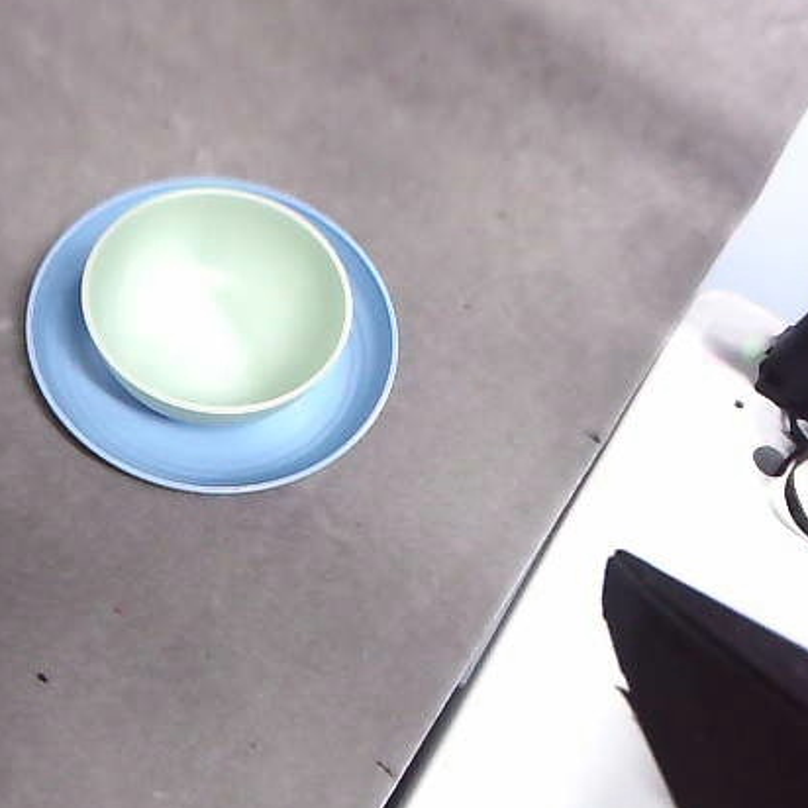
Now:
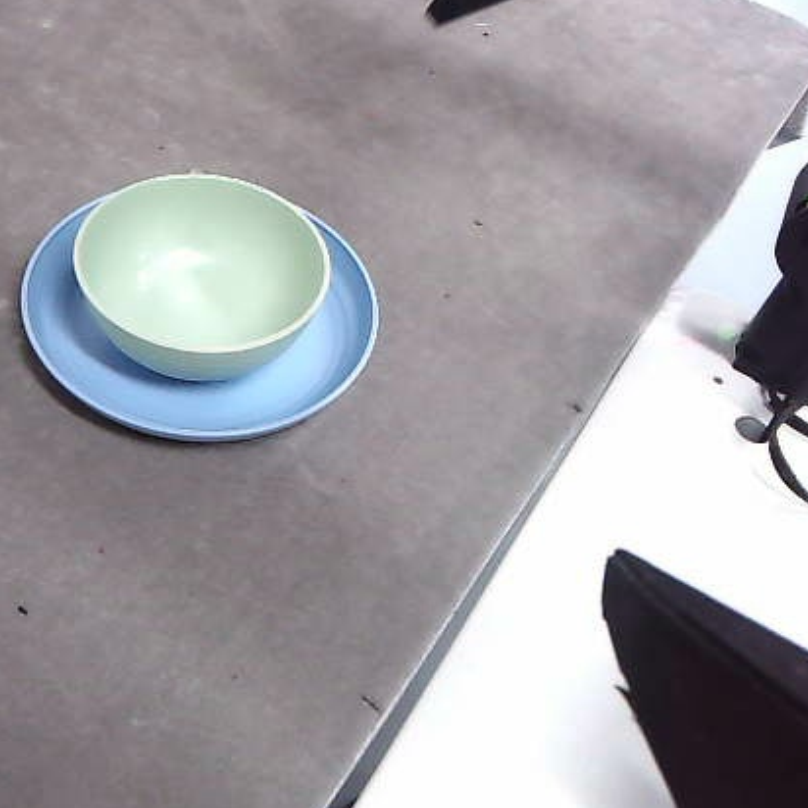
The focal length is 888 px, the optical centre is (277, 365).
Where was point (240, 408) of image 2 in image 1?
[256, 449]
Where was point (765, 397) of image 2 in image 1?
[785, 424]
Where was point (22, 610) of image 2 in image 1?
[42, 678]
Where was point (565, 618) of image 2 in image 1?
[574, 672]
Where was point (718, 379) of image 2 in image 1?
[740, 403]
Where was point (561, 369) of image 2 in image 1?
[581, 392]
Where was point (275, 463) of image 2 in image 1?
[291, 508]
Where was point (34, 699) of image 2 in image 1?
[58, 773]
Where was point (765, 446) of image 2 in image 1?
[781, 481]
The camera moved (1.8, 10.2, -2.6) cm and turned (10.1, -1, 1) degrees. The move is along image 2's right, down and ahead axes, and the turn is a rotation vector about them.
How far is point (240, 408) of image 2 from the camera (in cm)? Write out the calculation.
In image 1: (256, 449)
Lens distortion: small
With the camera's turn undone = (256, 449) rotated by (-10.1, 1, -1) degrees = (274, 612)
Parallax in y = 612 - 408 = 204 px
Pixels from centre = 612 - 365 = 247 px
Depth = (focal length · move down - pixels from centre · move ahead) / parallax = (888 · 10.2 - 247 · (-2.6)) / 204 = (9057.6 - (-642.2)) / 204 = 9699.8 / 204 = 47.5 cm
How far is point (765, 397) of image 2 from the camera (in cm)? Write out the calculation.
In image 1: (785, 424)
Lens distortion: small
With the camera's turn undone = (785, 424) rotated by (-10.1, 1, -1) degrees = (822, 577)
Parallax in y = 577 - 397 = 180 px
Pixels from centre = 577 - 365 = 212 px
Depth = (focal length · move down - pixels from centre · move ahead) / parallax = (888 · 10.2 - 212 · (-2.6)) / 180 = (9057.6 - (-551.2)) / 180 = 9608.8 / 180 = 53.4 cm
